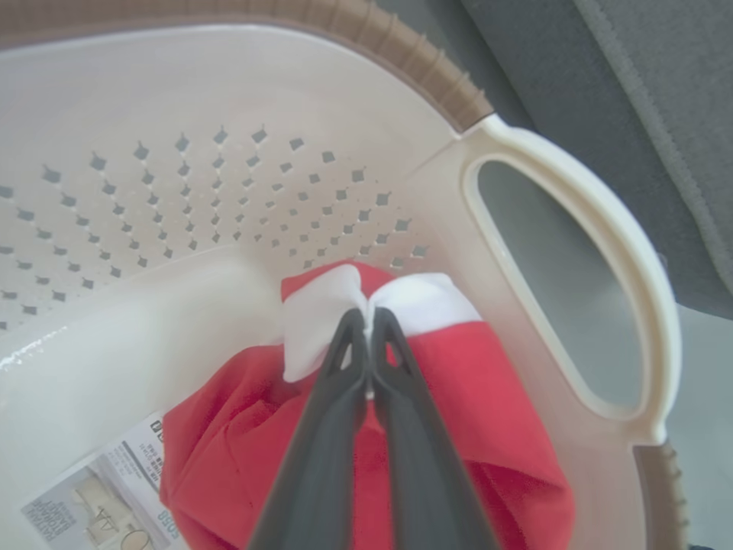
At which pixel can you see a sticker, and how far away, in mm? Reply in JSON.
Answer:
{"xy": [108, 496], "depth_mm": 186}

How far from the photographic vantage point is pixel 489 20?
0.23 metres

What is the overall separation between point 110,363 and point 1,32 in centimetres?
16.9

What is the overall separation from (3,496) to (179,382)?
0.304ft

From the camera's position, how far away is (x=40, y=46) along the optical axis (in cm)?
8.4

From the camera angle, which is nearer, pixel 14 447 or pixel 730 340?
pixel 14 447

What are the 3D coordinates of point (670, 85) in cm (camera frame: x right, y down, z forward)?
(15.2, -9.5, 17.8)

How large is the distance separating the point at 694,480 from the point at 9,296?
66.9 cm

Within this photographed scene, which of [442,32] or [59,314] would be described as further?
[442,32]

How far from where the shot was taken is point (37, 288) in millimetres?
173

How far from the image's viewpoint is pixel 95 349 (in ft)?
0.65

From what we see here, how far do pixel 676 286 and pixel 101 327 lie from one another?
1.128ft

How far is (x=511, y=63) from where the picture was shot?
229mm

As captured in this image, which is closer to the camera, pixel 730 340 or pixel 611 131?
pixel 611 131

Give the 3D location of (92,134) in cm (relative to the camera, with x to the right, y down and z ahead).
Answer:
(-8.3, -4.3, 11.4)

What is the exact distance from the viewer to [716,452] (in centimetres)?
43.9

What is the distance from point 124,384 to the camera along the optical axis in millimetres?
201

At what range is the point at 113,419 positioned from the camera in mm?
195
